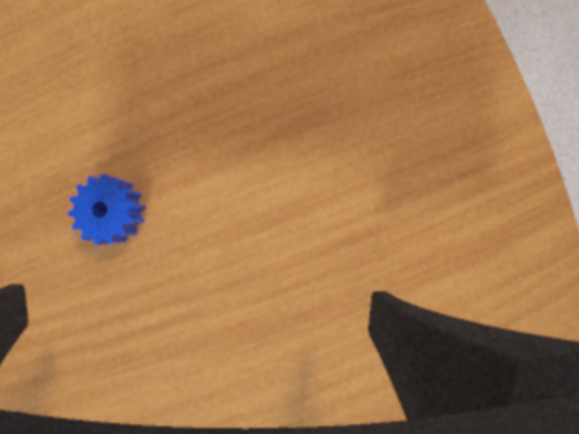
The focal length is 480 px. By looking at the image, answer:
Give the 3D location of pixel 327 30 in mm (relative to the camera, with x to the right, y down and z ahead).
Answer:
(19, -88, 213)

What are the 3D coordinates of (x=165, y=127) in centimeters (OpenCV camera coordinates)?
(-5.6, -4.1, 20.9)

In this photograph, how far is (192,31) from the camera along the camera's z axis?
0.21m

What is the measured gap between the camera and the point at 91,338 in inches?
8.11

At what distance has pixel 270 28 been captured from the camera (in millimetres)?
212

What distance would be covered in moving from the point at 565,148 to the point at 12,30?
0.30 meters

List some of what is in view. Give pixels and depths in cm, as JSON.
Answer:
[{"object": "gear", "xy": [116, 215], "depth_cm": 18.7}]

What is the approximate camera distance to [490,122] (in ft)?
0.70

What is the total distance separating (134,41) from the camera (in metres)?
0.21

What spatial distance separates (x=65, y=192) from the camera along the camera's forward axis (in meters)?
0.21

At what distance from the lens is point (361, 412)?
0.687 feet

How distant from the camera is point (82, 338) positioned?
0.21m
